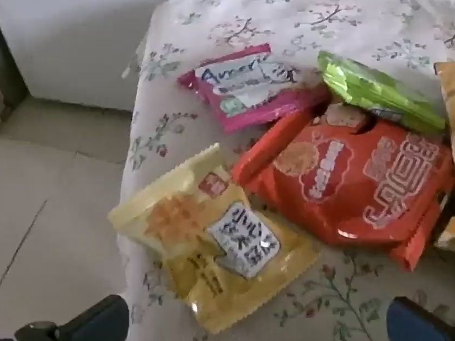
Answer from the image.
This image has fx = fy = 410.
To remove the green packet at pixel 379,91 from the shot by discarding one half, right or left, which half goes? Right.
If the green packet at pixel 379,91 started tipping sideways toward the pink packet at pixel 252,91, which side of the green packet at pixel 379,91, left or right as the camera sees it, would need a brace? Left.
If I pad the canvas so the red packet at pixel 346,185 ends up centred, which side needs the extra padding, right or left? Right.
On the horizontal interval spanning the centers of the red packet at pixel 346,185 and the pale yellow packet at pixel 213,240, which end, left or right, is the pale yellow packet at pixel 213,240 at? Left.
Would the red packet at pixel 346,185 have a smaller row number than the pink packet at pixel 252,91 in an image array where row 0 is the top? No.
